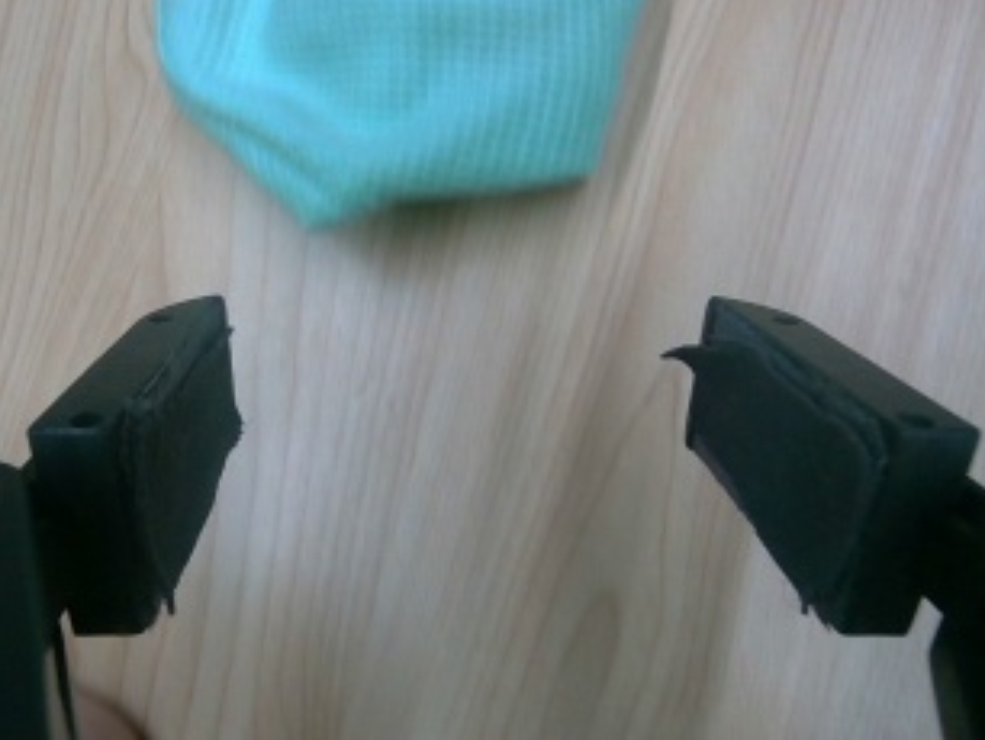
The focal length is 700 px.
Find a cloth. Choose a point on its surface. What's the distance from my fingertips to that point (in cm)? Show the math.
Where the fingertips would meet: at (474, 366), depth ≈ 11.2 cm
Cloth: at (391, 85), depth ≈ 15.5 cm
Forward = object depth − fingertip depth = 15.5 − 11.2 = 4.3 cm
Right of the fingertips ≈ -1.5 cm
Down from the fingertips ≈ -6.2 cm
Straight-line distance = √(forward² + right² + down²) = √(4.3² + (-1.5)² + (-6.2)²) = 7.7 cm
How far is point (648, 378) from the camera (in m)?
0.14
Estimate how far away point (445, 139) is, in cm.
15.0
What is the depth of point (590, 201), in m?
0.15
